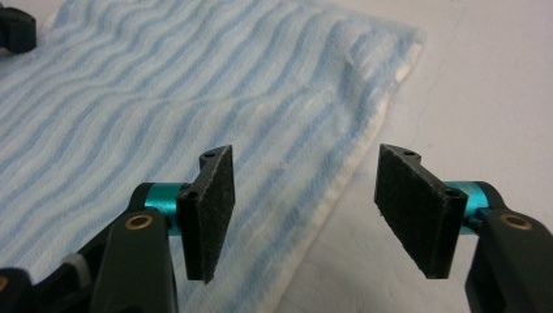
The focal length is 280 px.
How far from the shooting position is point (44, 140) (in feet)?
0.530

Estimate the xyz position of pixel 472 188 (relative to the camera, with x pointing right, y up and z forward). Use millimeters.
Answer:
(53, -8, 75)

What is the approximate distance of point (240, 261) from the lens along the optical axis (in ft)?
0.394

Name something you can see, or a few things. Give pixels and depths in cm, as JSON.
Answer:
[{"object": "towel", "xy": [163, 84], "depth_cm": 17.6}]

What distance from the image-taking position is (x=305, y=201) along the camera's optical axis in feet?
0.429

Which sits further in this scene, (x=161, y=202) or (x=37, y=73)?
(x=37, y=73)

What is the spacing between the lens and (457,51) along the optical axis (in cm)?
16.8

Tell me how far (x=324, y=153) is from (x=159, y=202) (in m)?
0.088

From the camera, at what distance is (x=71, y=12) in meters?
0.227

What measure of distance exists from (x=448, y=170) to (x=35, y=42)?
0.923 ft

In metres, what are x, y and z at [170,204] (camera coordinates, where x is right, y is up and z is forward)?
(-0.028, -0.012, 0.075)

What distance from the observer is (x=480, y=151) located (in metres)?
0.135

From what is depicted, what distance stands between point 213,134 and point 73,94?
0.332ft

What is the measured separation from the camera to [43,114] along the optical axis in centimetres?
17.2

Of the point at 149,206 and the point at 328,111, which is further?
the point at 328,111

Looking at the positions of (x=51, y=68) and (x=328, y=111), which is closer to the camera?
(x=328, y=111)

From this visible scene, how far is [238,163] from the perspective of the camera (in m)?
0.143

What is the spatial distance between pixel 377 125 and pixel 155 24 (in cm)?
17.5
